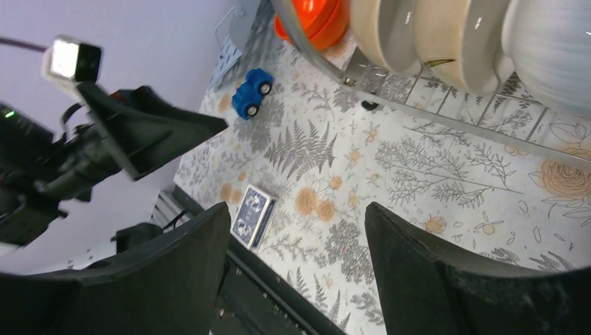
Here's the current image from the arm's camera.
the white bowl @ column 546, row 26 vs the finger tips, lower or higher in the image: Higher
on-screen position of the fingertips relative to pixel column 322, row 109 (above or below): Below
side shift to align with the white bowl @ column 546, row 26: Right: 13 centimetres
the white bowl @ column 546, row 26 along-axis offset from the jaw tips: 8 centimetres
